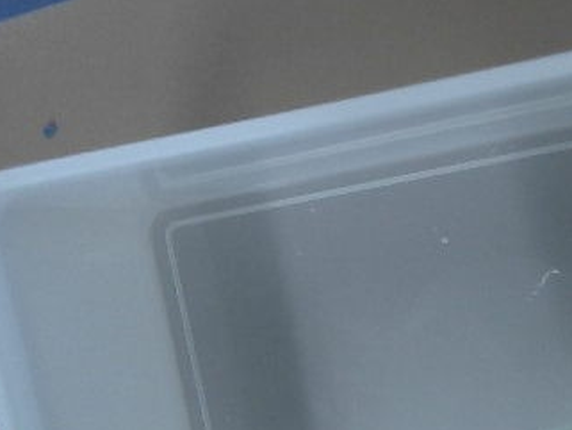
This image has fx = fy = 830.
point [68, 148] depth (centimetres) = 28.5
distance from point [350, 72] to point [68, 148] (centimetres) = 9.8
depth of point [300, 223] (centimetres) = 27.2
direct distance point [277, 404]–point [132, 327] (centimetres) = 5.5
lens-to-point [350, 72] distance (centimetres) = 27.0
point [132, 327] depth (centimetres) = 28.1
